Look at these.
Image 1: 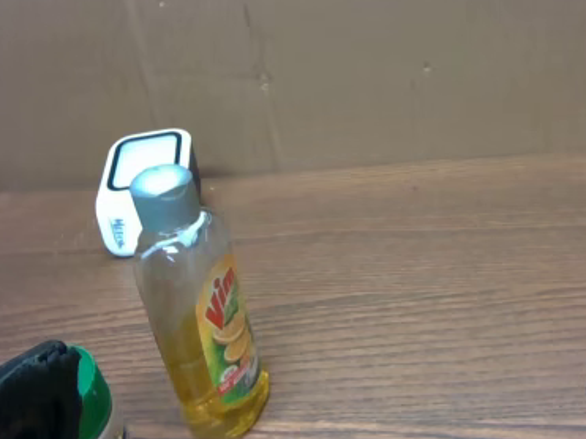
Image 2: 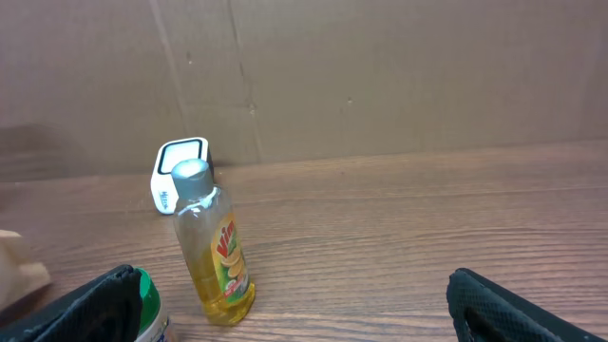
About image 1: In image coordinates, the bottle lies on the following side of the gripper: left.
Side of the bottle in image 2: left.
